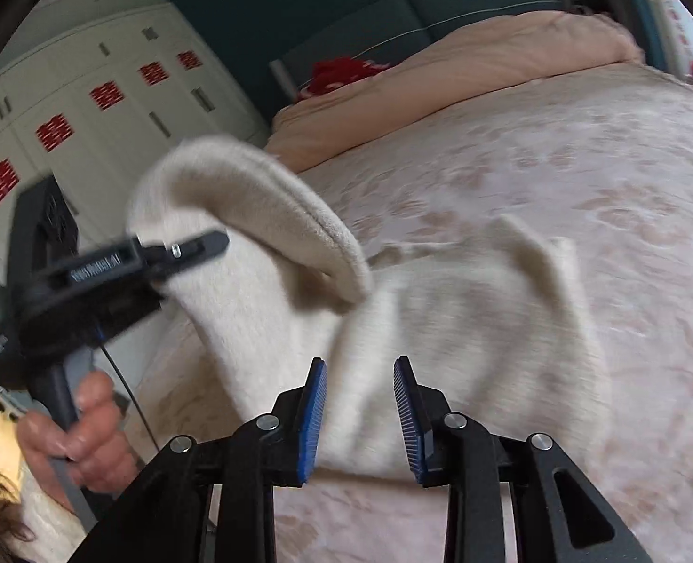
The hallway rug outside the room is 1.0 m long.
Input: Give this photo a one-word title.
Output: Folding
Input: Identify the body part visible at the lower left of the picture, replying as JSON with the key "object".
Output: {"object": "hand"}
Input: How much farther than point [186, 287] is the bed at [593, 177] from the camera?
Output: Approx. 9.3 centimeters.
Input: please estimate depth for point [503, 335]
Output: Approx. 19.4 centimeters.
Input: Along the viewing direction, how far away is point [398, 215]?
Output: Approx. 45.4 centimeters.
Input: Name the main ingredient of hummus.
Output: Chickpeas
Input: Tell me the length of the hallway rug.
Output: 1.0 m
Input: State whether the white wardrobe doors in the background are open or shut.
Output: Shut
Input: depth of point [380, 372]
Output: Approx. 23.7 centimeters.
